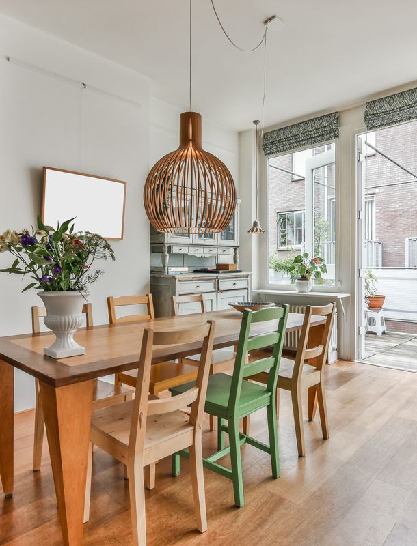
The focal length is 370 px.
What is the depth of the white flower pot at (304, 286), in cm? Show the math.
Opposite edges: (295, 285), (312, 285)
Actual span ≈ 21.3 cm
Apparent span = 312 − 295 = 17 px
Distance = focal length × actual span ÷ apparent span = 370 × 21.3 ÷ 17 = 463.6 cm
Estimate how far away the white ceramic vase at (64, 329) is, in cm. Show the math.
Opposite edges: (61, 291), (61, 359)
Actual span ≈ 29.6 cm
Apparent span = 359 − 291 = 68 px
Distance = focal length × actual span ÷ apparent span = 370 × 29.6 ÷ 68 = 161.1 cm
